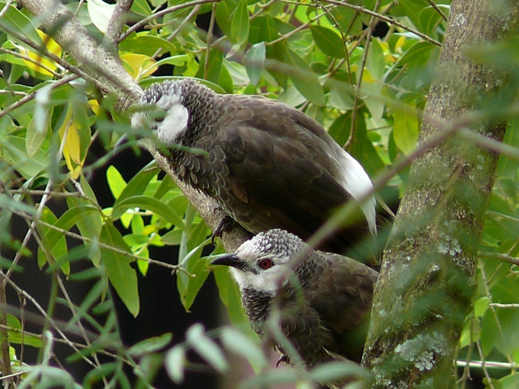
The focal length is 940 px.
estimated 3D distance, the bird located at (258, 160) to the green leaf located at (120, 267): 10.7 cm
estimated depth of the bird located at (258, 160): 55.4 cm
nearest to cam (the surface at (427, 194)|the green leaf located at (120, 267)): the surface at (427, 194)
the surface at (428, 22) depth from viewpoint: 53.6 cm
